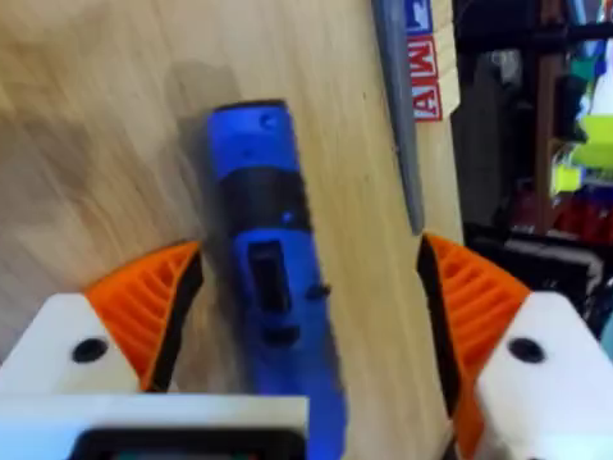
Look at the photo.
measured depth of point column 337, row 249 = 30 centimeters
point column 337, row 249 distance from point column 494, row 182 = 328 centimeters
range delta point column 328, row 222 minus point column 115, row 133 = 12 centimeters
point column 328, row 365 distance from lens = 22 centimeters
point column 347, row 333 depth (from camera) = 33 centimeters
